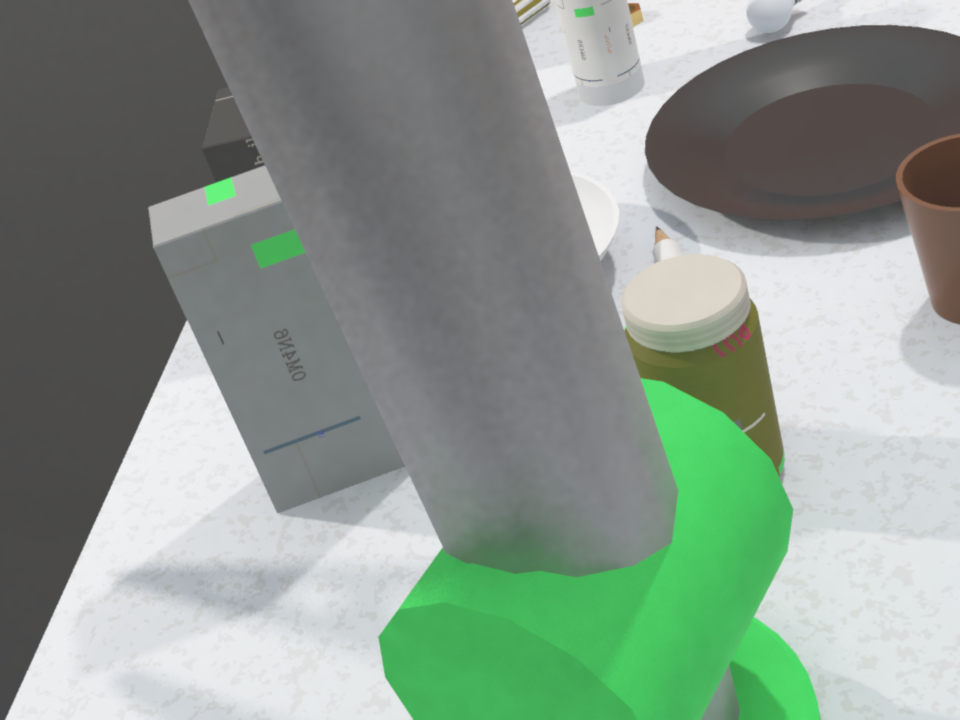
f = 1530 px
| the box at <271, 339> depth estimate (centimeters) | 73.4 |
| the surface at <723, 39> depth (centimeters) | 107.5 |
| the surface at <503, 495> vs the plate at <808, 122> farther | plate at <808, 122> |
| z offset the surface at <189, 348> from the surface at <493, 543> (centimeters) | 46.1 |
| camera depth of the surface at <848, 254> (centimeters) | 84.0 |
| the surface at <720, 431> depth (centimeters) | 53.0 |
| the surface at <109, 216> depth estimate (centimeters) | 293.1 |
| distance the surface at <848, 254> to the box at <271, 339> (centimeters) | 32.4 |
